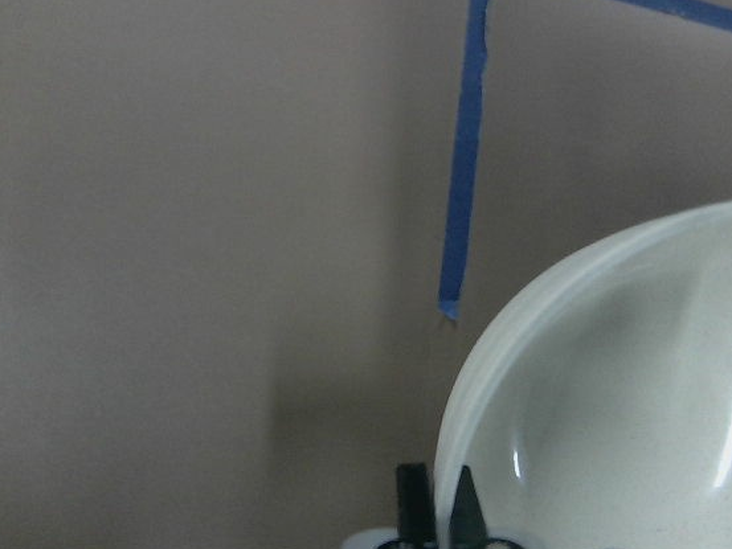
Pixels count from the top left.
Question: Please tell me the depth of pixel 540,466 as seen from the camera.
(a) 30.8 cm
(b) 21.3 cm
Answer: (b)

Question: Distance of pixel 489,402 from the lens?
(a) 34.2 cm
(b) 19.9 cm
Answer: (b)

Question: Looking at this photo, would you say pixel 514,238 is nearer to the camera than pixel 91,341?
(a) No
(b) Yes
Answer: (a)

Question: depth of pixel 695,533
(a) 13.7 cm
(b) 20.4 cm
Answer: (b)

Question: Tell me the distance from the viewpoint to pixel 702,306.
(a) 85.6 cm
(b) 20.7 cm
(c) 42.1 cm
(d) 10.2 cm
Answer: (b)

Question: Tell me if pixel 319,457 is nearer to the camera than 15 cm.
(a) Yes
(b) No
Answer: (b)

